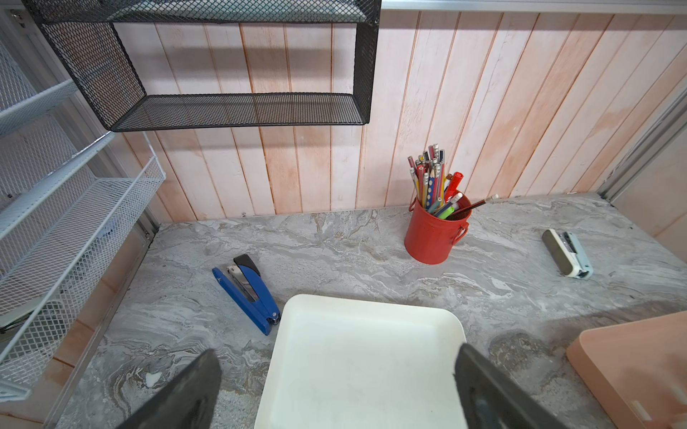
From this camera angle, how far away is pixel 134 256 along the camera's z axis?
1.586 ft

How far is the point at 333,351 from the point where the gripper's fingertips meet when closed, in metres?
0.295

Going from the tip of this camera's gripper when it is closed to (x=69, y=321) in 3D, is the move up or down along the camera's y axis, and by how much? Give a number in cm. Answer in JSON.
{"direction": "down", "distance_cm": 5.0}

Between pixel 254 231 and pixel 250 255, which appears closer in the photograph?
pixel 250 255

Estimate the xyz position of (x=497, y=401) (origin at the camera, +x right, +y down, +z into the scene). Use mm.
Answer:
(46, 49, 69)

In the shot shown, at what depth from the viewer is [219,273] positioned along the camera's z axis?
1.352 feet

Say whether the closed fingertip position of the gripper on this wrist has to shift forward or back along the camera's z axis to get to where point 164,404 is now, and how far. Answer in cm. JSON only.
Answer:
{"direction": "back", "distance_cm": 2.8}

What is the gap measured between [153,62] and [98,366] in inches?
17.14

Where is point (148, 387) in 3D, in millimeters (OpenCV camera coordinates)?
(-260, 216, 329)

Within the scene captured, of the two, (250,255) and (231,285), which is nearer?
(231,285)

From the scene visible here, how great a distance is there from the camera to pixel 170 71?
38.7 centimetres

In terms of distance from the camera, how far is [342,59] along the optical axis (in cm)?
40.4

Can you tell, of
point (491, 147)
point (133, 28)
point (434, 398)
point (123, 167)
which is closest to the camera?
point (434, 398)

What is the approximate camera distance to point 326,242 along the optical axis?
0.503 m

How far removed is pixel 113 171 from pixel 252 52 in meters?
0.336

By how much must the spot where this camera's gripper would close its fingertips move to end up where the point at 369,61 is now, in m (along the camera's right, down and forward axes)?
(0.037, -0.223, 0.185)

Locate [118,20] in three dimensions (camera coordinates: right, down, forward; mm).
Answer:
(-212, -181, 233)

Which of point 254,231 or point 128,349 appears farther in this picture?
point 254,231

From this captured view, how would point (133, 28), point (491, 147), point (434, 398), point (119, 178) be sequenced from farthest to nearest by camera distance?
point (491, 147) → point (119, 178) → point (133, 28) → point (434, 398)

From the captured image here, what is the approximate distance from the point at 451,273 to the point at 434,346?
0.465ft

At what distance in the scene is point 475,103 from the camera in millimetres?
476

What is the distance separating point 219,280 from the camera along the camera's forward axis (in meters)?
0.422

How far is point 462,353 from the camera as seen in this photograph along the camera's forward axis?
0.290 feet

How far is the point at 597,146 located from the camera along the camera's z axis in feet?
1.857

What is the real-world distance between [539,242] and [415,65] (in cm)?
42.7

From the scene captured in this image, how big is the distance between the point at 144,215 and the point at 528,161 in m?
0.887

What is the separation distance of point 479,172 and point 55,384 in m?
0.840
